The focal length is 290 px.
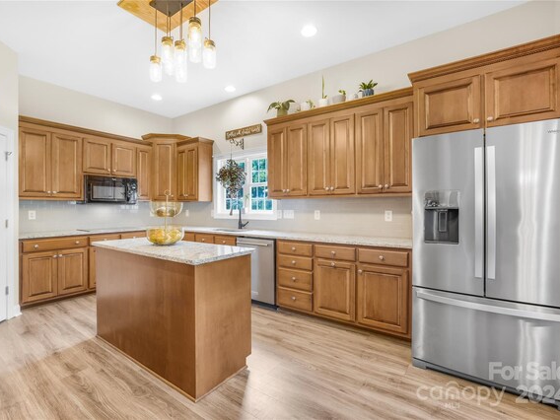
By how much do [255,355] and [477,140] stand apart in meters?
2.47

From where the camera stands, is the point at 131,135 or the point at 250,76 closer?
the point at 250,76

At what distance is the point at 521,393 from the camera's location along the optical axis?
202cm

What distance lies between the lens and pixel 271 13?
2.77m

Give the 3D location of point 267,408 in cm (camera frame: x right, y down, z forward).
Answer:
(-8, 128, 186)

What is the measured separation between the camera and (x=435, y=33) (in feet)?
10.4

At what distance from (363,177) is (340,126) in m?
0.68

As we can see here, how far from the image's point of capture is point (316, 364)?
241 cm

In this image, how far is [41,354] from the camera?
2509 millimetres

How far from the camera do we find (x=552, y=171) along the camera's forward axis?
1906 millimetres

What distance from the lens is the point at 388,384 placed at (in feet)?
7.06

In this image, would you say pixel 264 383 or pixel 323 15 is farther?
pixel 323 15

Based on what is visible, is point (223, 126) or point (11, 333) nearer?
point (11, 333)

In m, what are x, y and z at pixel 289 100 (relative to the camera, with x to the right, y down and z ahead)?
(0.13, -1.61, 4.23)

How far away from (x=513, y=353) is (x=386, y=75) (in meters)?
2.99

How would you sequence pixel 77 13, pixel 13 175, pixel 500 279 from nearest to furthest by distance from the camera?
pixel 500 279 < pixel 77 13 < pixel 13 175

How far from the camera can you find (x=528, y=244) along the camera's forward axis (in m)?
1.97

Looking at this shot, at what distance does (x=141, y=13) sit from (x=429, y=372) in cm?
407

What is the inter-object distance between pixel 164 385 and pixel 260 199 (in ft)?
9.88

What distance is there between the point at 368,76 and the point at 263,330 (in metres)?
3.24

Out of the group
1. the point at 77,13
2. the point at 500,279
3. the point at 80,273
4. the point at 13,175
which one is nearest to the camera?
the point at 500,279

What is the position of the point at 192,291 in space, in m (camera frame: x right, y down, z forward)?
(-0.58, 0.54, 1.90)

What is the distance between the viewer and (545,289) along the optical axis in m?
1.92
